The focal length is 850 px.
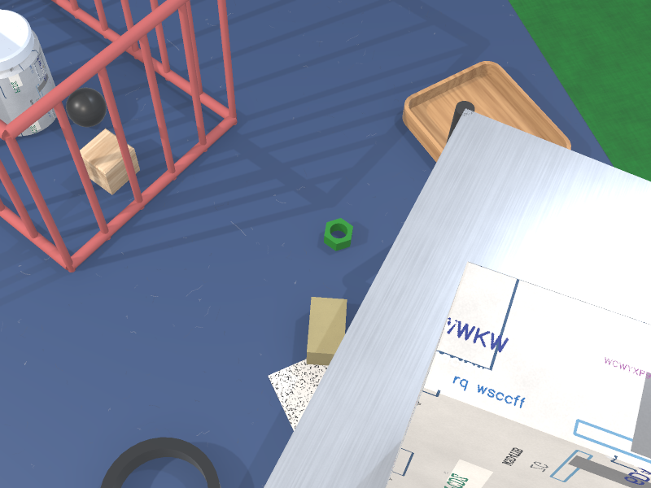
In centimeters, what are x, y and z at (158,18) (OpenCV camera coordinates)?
(-13.2, -17.9, 67.1)

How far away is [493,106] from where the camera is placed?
2.955 ft

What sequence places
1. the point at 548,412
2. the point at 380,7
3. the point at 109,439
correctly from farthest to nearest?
the point at 380,7 → the point at 109,439 → the point at 548,412

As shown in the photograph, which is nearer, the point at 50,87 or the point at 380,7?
the point at 50,87

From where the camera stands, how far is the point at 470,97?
907mm

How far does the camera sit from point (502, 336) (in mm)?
319

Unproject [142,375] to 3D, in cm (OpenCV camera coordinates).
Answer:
(-16.0, 11.5, 74.1)

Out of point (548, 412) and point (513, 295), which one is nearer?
point (548, 412)

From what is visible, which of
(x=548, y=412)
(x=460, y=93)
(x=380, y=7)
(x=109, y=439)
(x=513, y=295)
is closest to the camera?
(x=548, y=412)

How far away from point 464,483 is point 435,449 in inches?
1.39

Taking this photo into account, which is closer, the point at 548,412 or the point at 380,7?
the point at 548,412

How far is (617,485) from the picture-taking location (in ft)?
1.04

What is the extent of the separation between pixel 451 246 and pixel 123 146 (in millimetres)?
308

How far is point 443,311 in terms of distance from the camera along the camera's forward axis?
583mm

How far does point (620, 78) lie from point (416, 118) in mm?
1086

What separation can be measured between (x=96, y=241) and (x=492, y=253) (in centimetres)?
38.2

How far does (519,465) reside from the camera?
0.34 m

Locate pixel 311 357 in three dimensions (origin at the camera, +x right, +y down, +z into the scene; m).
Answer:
(-0.012, 0.099, 0.736)

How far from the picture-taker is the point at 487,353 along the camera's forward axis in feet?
1.03

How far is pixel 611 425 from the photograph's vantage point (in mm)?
303

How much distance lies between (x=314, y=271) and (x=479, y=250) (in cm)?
22.6

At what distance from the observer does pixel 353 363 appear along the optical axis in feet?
1.84

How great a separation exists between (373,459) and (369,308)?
0.344 ft
